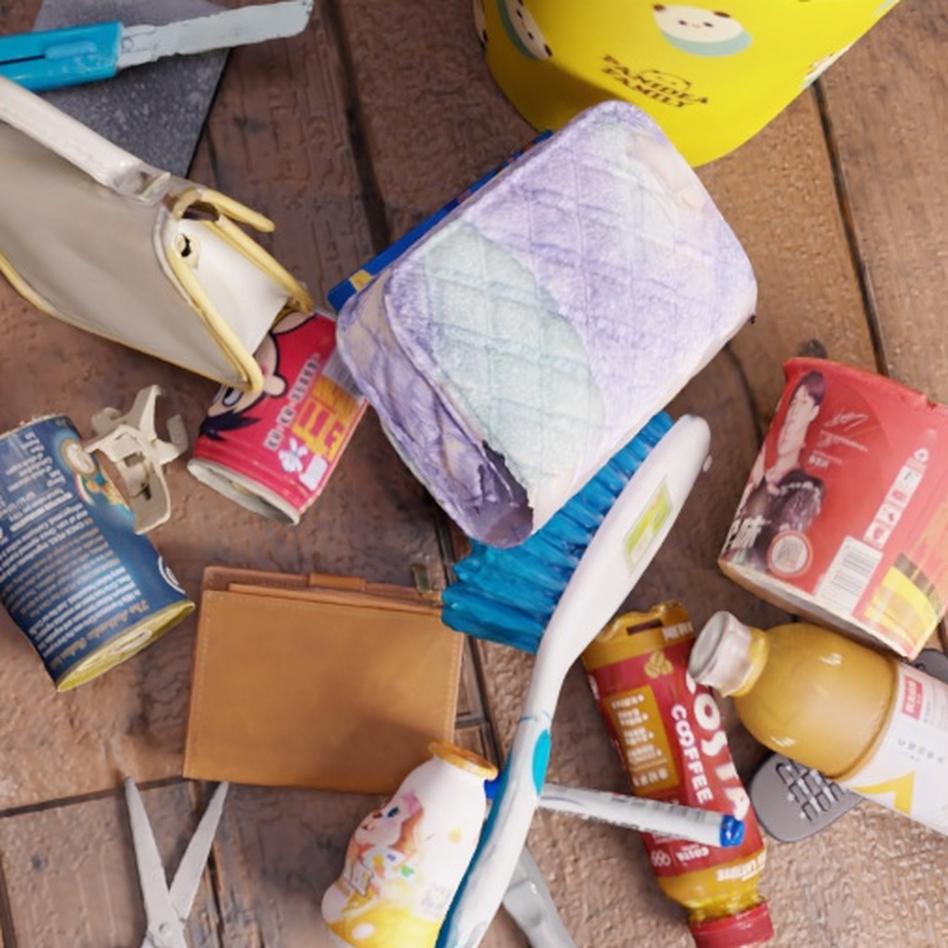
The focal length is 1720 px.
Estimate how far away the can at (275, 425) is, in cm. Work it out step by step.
Edge pixels: (333, 319), (232, 501)
Physical size across the view ≈ 10.1 cm
Apparent size = sqrt((333 - 232)^2 + (501 - 319)^2) = 208 px
Distance from the camera = focal length * physical size / apparent size = 1720 * 10.1 / 208 = 83.5 cm
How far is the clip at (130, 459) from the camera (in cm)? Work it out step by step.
Edge pixels: (99, 411), (169, 519)
Physical size across the view ≈ 6.1 cm
Apparent size = sqrt((169 - 99)^2 + (519 - 411)^2) = 129 px
Distance from the camera = focal length * physical size / apparent size = 1720 * 6.1 / 129 = 81.3 cm
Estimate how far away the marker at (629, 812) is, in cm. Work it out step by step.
Edge pixels: (539, 795), (743, 833)
Physical size across the view ≈ 10.1 cm
Apparent size = sqrt((743 - 539)^2 + (833 - 795)^2) = 208 px
Distance from the camera = focal length * physical size / apparent size = 1720 * 10.1 / 208 = 83.5 cm
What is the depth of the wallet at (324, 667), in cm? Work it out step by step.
Edge pixels: (191, 679), (459, 679)
Physical size across the view ≈ 13.2 cm
Apparent size = 459 - 191 = 268 px
Distance from the camera = focal length * physical size / apparent size = 1720 * 13.2 / 268 = 84.7 cm
